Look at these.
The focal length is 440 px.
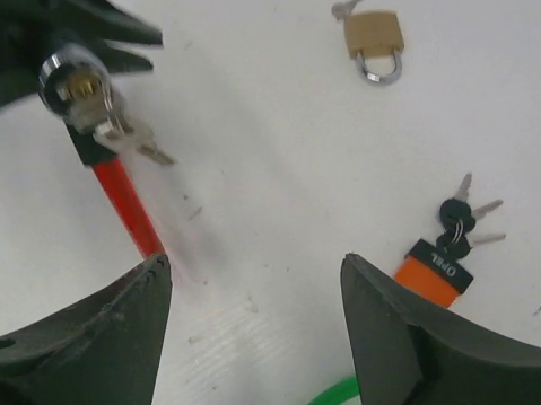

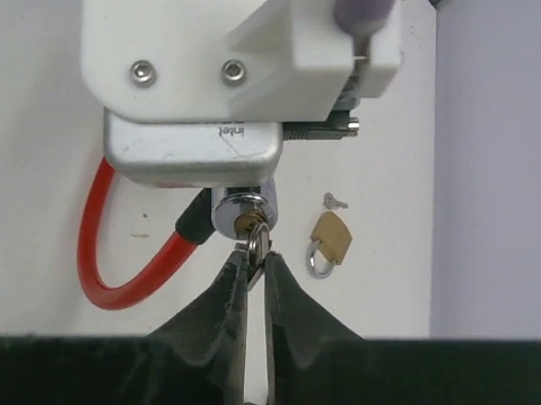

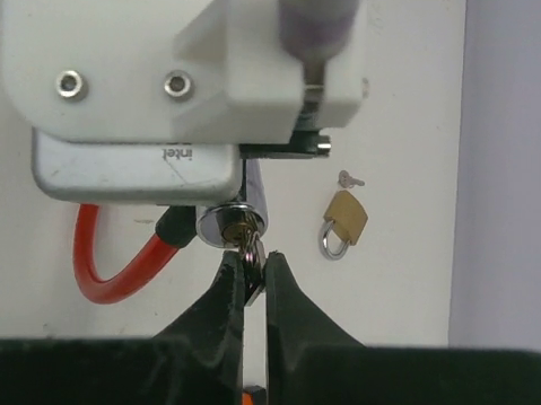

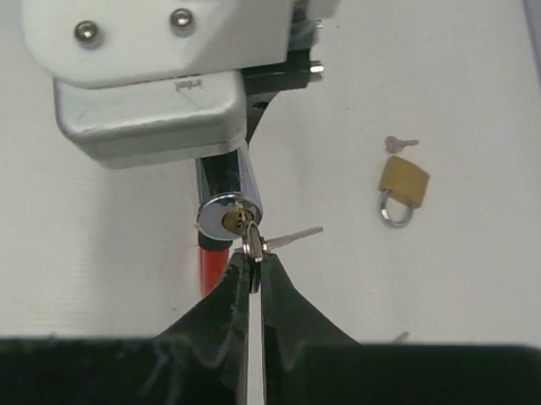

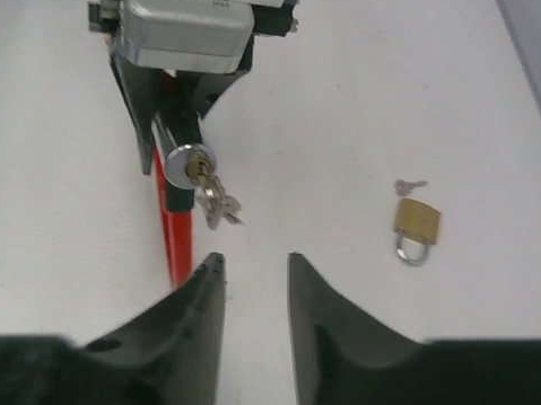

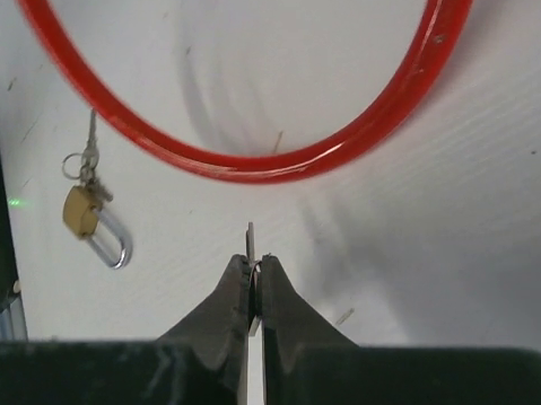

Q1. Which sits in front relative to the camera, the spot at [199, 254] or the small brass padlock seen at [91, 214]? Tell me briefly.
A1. The closer one is the spot at [199, 254].

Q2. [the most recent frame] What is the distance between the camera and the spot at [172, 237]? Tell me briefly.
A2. Looks like 9.7 in.

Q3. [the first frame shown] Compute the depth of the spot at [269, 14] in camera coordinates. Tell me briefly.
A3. Looks like 16.8 in.

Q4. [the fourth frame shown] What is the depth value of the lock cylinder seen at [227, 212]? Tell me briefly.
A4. 6.6 in or so.

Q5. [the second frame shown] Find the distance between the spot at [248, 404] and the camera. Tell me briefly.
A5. Around 14.9 in.

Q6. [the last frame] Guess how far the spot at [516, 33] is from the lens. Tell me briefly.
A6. Roughly 5.5 in from the viewpoint.

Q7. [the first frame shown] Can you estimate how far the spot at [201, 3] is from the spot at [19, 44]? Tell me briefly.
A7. 11.4 in or so.

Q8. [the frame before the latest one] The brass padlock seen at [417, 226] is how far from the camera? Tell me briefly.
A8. Roughly 18.8 in.

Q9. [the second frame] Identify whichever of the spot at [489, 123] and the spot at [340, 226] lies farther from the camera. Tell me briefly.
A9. The more distant is the spot at [489, 123].

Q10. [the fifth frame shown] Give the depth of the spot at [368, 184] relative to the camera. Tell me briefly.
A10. I'd say 19.7 in.

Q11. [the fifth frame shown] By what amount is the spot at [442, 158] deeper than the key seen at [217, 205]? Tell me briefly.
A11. That's about 13.8 in.

